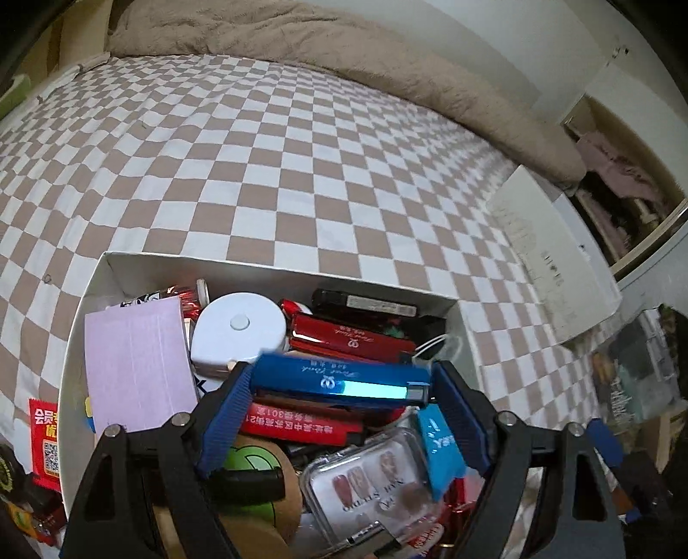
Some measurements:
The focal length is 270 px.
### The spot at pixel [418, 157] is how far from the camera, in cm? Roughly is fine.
42

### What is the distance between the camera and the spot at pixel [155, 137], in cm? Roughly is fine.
24

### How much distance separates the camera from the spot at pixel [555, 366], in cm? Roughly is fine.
29

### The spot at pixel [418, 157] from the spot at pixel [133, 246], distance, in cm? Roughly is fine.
46

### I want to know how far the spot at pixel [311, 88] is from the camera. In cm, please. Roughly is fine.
44

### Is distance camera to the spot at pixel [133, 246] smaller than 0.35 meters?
yes

